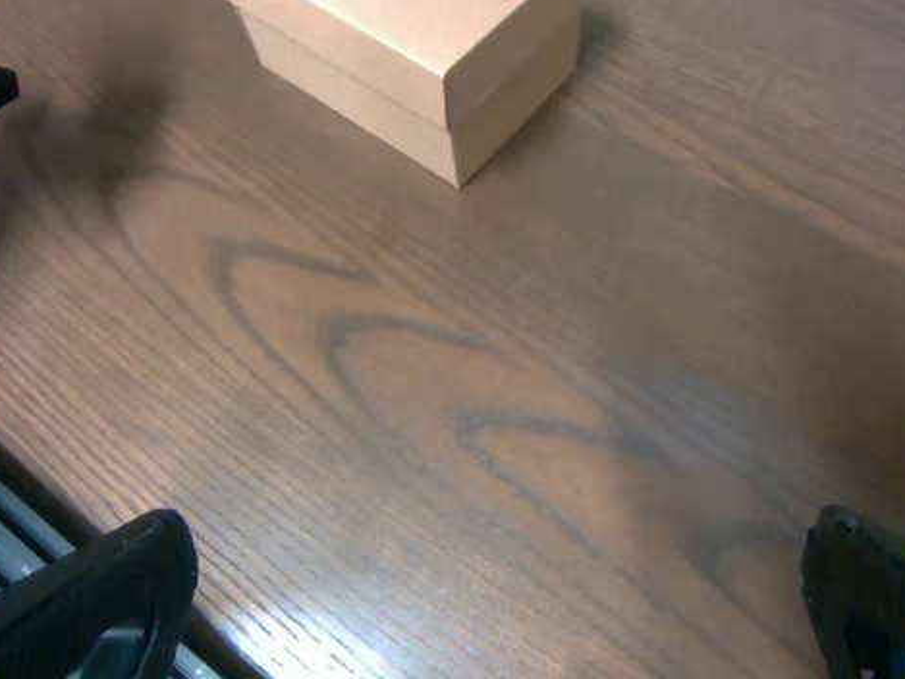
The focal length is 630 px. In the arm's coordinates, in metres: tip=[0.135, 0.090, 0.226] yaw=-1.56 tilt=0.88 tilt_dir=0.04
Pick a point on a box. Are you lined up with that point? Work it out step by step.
Box: at (437, 60)
Spot straight below the gripper: (512, 607)
Error right in the picture ≈ -0.035 m
Error up in the picture ≈ 0.254 m
Picture right, in the arm's axes = (cos(yaw), sin(yaw)) = (cos(-1.56), sin(-1.56)) = (0.011, -1.000)
Picture up, in the arm's axes = (-sin(yaw), cos(yaw)) = (1.000, 0.011)
Move = error right × picture right + error up × picture up = -0.035 × (0.011, -1.000) + 0.254 × (1.000, 0.011) = (0.254, 0.038) m
New position = tip + move = (0.135, 0.090) + (0.254, 0.038) = (0.389, 0.128) m
Length of the move = √(0.254² + 0.038²) = 0.257 m
Lined up (within 0.02 m)? 0.257 ≥ 0.02, so no
